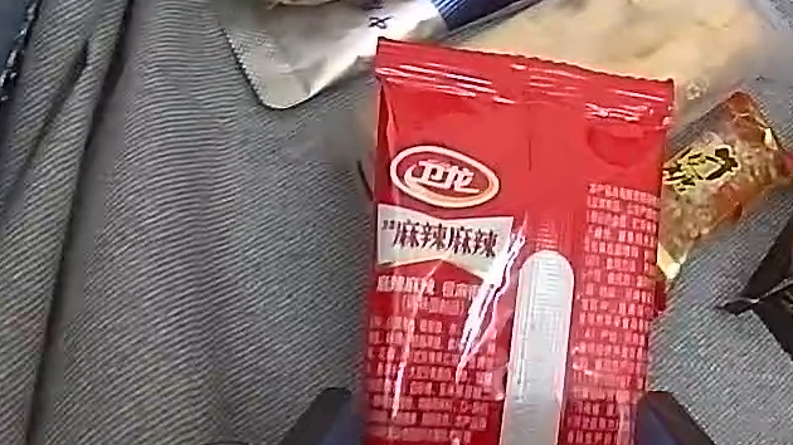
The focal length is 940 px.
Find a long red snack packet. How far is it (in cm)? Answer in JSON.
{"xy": [510, 303], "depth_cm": 18.0}
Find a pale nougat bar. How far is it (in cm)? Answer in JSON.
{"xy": [655, 27], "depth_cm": 22.3}
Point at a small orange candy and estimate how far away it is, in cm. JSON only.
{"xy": [718, 177], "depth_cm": 22.2}
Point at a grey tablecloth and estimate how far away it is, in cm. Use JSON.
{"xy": [176, 253], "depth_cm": 18.5}
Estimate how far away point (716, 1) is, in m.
0.232
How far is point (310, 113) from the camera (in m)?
0.219
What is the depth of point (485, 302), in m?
0.179
